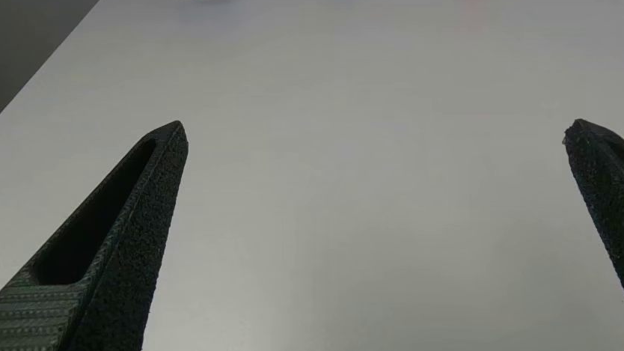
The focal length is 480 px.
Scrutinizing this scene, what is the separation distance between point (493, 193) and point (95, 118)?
28.9 cm

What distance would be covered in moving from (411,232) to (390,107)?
111mm

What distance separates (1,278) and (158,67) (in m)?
0.21

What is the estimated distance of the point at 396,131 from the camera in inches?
12.58

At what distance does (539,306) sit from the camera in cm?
22.1

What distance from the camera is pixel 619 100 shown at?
31.6 cm

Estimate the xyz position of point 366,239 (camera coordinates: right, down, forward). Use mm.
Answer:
(30, 34, 261)

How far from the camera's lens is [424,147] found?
30.6 cm

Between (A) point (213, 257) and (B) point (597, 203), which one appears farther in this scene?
(A) point (213, 257)

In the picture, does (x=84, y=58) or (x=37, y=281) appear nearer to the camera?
(x=37, y=281)

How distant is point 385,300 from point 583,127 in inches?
5.73

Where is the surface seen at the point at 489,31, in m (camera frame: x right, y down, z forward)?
(0.153, -0.124, 0.398)

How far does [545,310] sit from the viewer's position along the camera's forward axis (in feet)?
0.72

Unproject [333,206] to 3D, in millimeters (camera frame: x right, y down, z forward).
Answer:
(13, 17, 280)

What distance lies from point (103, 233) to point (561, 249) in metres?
0.23

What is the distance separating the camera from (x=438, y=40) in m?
0.40

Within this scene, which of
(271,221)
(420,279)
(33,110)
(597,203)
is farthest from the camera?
(33,110)

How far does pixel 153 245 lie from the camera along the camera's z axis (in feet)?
0.33

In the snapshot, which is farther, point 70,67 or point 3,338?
point 70,67

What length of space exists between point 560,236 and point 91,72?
0.38 meters

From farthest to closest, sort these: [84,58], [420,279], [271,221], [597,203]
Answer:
[84,58] → [271,221] → [420,279] → [597,203]

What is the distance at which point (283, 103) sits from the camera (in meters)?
0.36

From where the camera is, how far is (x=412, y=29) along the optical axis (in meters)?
0.41
